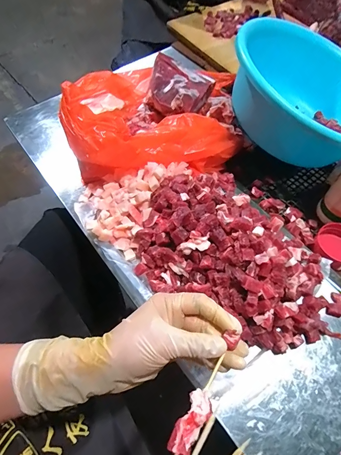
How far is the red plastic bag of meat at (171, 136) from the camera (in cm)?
49.5
